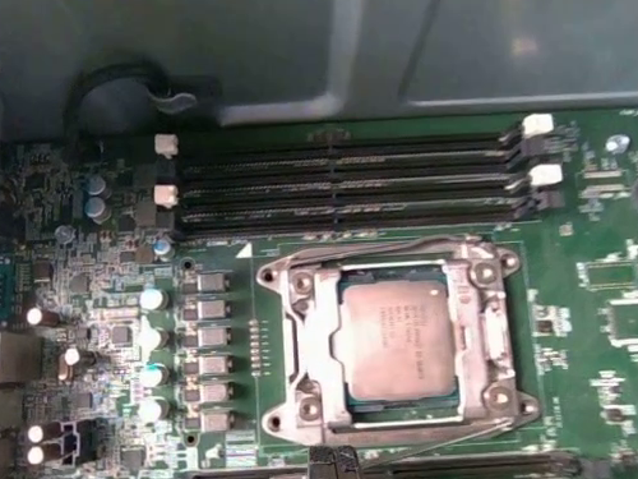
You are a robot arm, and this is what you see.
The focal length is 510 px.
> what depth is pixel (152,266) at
around 198mm
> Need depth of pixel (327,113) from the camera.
around 212mm
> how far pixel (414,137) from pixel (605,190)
around 81mm
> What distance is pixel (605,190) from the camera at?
around 210mm
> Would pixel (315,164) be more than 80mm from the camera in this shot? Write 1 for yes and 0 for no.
1
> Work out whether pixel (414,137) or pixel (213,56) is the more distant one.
pixel (414,137)
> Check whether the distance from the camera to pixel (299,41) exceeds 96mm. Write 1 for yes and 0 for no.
1
